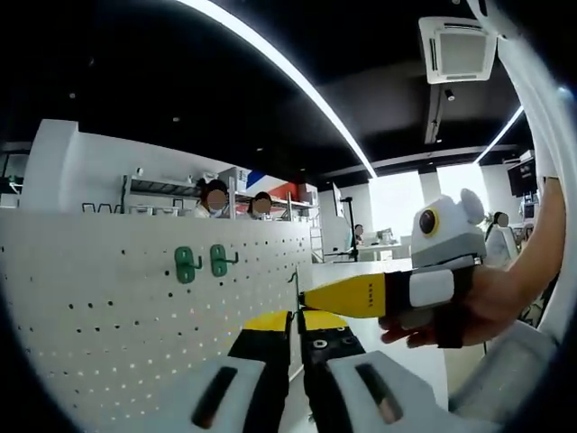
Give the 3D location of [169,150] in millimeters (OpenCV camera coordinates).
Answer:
(-1877, -1087, 2365)

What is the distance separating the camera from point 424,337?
11.3 centimetres

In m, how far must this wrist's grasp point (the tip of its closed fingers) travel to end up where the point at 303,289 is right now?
0.313

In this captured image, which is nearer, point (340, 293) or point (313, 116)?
point (340, 293)

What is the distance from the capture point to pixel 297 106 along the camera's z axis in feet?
7.932

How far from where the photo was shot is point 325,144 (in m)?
3.657

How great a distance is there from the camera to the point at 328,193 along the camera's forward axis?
223.05 inches

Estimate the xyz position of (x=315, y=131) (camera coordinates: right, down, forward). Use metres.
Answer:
(0.438, -1.600, 3.137)

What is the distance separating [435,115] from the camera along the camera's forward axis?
2.374 metres

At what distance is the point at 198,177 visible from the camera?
110.68 inches

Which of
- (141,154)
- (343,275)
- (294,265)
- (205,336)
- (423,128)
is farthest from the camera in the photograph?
(423,128)

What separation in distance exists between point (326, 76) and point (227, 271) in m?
2.591

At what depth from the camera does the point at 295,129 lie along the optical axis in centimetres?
299.6

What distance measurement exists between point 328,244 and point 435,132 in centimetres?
408.0

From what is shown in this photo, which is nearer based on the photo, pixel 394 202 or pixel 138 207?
pixel 138 207

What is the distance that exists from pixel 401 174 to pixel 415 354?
570.9 cm

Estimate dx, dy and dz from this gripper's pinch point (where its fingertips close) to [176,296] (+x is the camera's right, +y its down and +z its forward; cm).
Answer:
(-13.1, 3.7, 5.5)

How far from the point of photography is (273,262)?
0.340 m

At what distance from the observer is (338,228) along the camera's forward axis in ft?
17.280

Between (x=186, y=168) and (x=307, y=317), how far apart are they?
3152 mm

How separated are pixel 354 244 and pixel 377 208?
344.8 cm

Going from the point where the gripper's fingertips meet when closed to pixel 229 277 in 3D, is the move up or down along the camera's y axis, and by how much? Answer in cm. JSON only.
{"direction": "down", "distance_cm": 3.0}

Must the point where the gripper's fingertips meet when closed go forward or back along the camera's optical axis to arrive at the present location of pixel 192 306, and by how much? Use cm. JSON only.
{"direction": "forward", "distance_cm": 7.1}

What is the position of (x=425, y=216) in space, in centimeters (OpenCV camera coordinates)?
(12.6, -0.4, 14.8)

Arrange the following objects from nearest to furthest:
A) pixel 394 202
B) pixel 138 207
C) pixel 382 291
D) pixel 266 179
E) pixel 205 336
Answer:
1. pixel 382 291
2. pixel 205 336
3. pixel 138 207
4. pixel 266 179
5. pixel 394 202

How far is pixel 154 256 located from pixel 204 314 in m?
0.098

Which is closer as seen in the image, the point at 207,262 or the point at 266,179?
the point at 207,262
